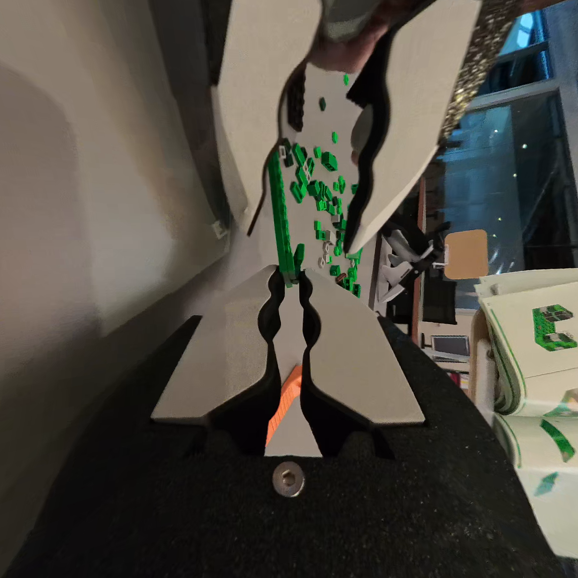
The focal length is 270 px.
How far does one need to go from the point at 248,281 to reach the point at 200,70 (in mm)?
102

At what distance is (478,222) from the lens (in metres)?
4.158

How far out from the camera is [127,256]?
0.099 metres

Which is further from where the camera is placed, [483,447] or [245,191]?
[245,191]

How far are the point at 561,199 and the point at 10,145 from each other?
5391mm

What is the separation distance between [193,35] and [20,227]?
4.41 inches

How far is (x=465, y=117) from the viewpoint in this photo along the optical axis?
15.823 feet

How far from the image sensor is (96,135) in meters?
0.089

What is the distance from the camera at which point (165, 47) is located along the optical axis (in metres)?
0.110

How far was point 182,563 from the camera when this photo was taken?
40mm

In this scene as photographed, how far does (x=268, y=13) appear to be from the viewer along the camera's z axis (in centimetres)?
8.3

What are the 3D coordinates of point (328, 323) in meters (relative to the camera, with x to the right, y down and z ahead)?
(0.013, 0.012, 0.092)

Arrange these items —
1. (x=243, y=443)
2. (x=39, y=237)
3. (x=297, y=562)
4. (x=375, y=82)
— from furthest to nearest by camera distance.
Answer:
1. (x=243, y=443)
2. (x=375, y=82)
3. (x=39, y=237)
4. (x=297, y=562)

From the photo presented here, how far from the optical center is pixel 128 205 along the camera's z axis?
9.9cm

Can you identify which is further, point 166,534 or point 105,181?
point 105,181

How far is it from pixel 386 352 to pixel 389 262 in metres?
0.600

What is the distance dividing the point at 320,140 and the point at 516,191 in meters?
5.255

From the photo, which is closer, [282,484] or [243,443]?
[282,484]

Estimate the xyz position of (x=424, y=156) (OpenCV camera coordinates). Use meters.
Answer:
(0.054, -0.052, 0.107)

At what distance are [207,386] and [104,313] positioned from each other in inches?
1.96

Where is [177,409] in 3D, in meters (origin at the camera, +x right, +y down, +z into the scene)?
(-0.027, 0.029, 0.065)

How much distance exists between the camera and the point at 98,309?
0.091 meters

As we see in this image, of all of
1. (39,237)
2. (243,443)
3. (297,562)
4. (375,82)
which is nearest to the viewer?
(297,562)
